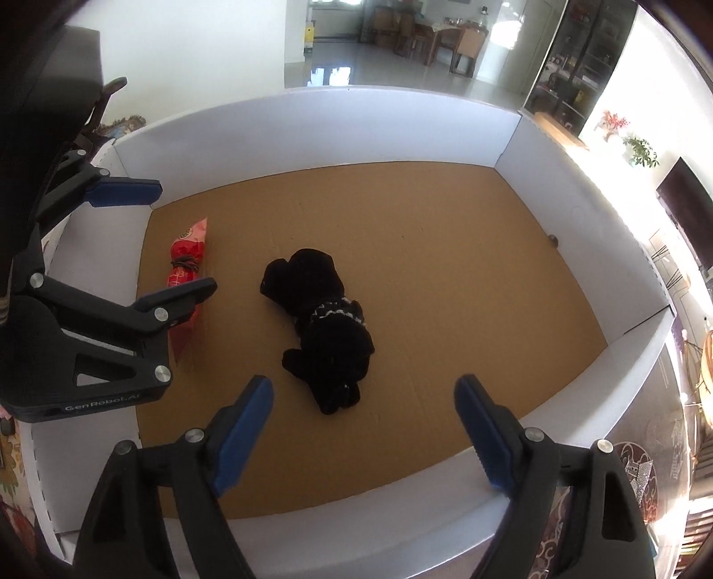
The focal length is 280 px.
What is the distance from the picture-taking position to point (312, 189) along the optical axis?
280mm

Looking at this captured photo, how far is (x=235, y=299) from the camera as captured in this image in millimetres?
216

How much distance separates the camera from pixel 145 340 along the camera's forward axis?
9.9 cm

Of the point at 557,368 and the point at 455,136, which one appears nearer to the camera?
the point at 557,368

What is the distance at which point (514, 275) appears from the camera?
256 mm

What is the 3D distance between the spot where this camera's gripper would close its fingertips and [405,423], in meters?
0.080

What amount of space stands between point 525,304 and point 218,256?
30.5 cm

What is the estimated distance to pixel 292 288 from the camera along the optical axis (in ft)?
0.662

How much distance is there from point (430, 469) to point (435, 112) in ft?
1.190

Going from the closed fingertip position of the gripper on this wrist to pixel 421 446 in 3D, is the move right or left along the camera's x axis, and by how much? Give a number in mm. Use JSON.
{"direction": "right", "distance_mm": 43}

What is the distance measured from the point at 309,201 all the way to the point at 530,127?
0.302 m

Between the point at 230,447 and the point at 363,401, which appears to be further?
the point at 363,401

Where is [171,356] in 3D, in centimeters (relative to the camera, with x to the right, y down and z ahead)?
(-16.0, 4.3, 18.7)

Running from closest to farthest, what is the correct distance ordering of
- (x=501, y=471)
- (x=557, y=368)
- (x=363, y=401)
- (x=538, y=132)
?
(x=501, y=471) < (x=363, y=401) < (x=557, y=368) < (x=538, y=132)

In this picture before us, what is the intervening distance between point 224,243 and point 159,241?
89 millimetres

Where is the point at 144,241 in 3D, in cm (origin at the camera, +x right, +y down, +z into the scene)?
(-24.7, -7.4, 23.4)

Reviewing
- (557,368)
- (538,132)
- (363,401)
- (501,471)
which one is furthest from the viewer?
(538,132)

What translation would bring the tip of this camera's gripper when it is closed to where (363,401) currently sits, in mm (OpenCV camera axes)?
(1, 33, 63)

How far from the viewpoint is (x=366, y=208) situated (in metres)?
0.271

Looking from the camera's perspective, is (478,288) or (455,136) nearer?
(478,288)

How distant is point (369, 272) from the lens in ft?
0.775

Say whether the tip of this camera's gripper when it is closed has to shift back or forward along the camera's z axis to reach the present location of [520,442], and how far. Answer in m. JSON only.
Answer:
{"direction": "back", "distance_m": 0.061}

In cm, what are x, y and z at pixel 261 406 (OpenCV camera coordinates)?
(-4.0, 4.0, 10.0)

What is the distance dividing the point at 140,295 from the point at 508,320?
0.359 meters

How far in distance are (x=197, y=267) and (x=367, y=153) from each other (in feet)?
0.772

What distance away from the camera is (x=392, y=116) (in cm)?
25.8

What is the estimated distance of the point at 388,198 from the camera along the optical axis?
0.282m
